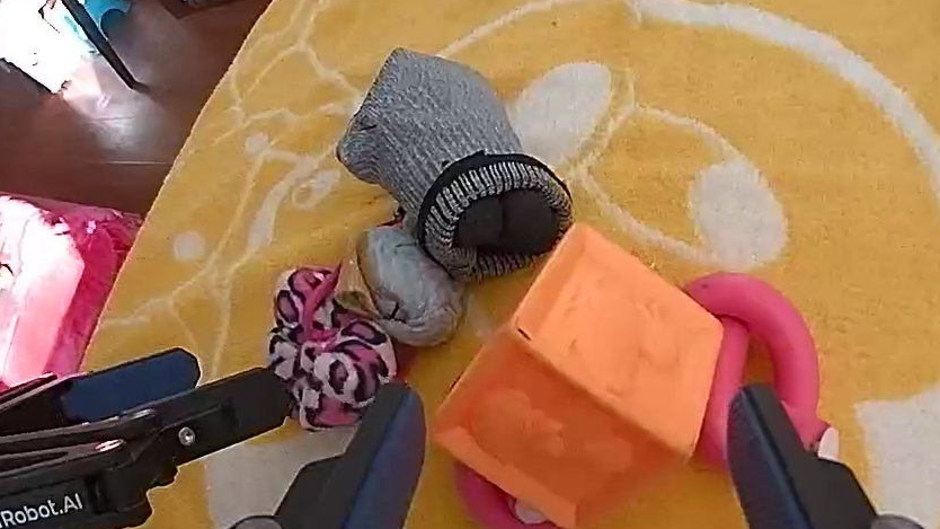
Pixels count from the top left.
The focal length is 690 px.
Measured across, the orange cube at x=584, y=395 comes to 0.053 m.
